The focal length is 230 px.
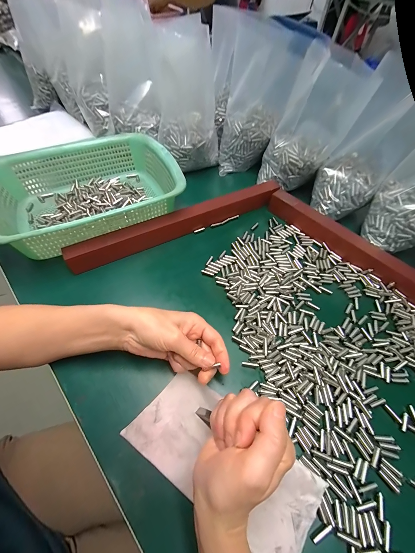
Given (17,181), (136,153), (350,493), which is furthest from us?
(136,153)

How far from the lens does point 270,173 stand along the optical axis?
1.542ft

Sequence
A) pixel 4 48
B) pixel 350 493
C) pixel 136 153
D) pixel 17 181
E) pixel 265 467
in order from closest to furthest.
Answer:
pixel 265 467 < pixel 350 493 < pixel 17 181 < pixel 136 153 < pixel 4 48

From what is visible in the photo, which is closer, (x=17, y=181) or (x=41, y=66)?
(x=17, y=181)

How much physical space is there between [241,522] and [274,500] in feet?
0.255

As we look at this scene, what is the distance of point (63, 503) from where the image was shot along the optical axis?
0.303 metres

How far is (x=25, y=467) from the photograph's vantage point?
0.323 meters

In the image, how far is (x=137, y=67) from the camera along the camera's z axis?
468 millimetres

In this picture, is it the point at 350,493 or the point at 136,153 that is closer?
the point at 350,493

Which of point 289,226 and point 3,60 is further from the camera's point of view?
point 3,60

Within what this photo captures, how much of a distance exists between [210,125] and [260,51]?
0.137m

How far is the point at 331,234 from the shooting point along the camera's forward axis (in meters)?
0.393

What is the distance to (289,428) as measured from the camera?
0.242 metres

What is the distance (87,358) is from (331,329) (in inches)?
12.67

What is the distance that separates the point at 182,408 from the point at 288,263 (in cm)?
26.8

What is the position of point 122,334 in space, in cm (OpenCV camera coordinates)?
(-9.1, 6.2, 23.9)

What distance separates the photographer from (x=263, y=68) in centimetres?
38.6

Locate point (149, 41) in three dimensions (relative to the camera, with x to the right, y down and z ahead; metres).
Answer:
(-0.111, -0.444, 0.443)

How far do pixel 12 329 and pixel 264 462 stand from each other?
0.903 feet

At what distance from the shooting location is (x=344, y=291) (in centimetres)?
35.0

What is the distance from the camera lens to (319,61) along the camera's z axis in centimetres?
36.5

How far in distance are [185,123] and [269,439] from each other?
1.810 ft

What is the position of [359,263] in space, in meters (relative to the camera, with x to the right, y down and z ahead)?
(0.249, -0.021, 0.371)
